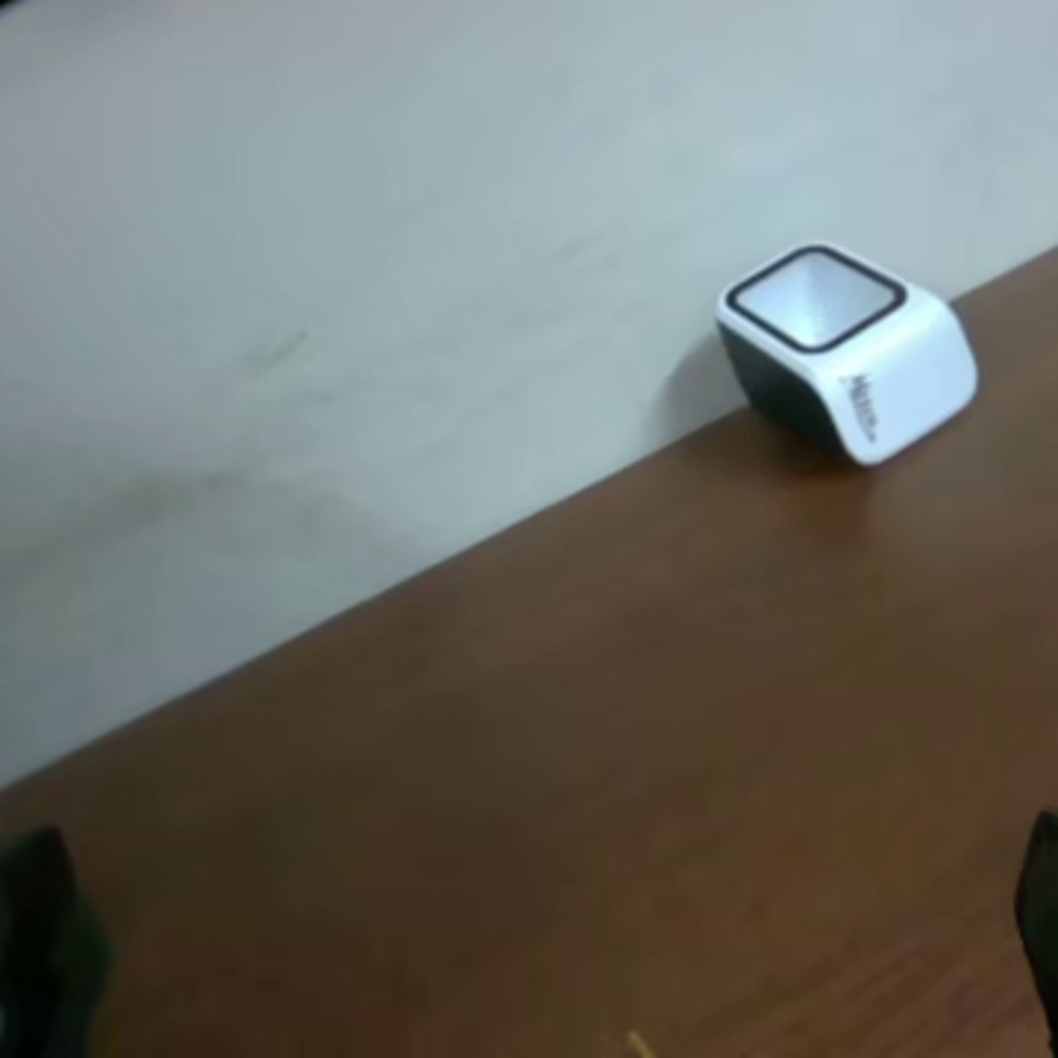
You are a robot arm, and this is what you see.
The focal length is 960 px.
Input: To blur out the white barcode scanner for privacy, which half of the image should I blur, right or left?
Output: right
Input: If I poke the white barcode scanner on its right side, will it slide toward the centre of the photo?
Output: yes
